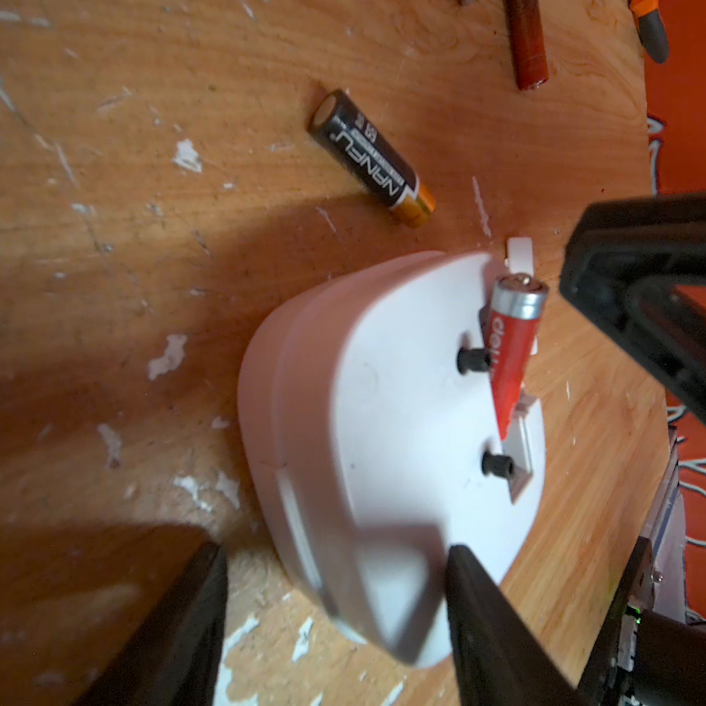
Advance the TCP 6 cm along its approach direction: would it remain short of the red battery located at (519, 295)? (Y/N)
N.
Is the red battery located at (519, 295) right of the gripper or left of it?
Right.
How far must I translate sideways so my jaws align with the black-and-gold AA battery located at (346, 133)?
Right: 0.2 cm.
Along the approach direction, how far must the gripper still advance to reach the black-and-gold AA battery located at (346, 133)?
Around 6.4 cm.
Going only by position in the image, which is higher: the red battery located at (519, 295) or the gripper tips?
The red battery located at (519, 295).
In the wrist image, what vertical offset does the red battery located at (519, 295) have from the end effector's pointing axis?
Up: 5.2 cm.
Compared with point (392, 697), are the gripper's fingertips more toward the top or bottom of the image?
Top.
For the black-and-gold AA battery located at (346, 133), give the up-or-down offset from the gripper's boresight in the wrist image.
Up: 8.7 cm.
